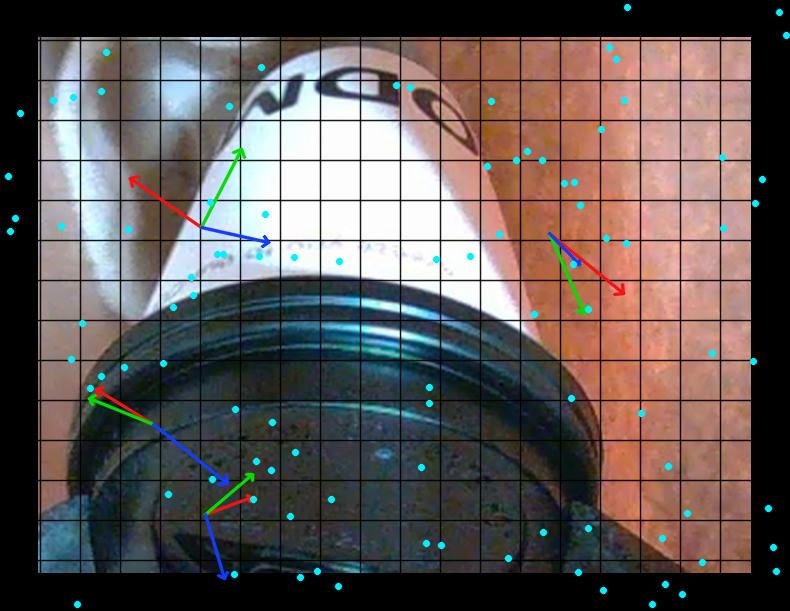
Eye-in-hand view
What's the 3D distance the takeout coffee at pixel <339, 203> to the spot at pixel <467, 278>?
0.025 metres
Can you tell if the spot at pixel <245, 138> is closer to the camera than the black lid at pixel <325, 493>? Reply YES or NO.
NO
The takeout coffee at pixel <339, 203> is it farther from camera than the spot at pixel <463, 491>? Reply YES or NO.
YES
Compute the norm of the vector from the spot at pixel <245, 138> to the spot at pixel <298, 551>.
0.089 metres
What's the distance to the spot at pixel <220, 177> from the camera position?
0.178 metres
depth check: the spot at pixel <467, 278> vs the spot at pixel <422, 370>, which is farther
the spot at pixel <467, 278>
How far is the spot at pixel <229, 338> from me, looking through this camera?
0.123 metres
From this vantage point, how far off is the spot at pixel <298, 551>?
0.137 metres
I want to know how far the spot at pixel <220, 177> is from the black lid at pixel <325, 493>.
0.076 metres
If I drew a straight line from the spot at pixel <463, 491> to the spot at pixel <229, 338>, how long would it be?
0.040 metres
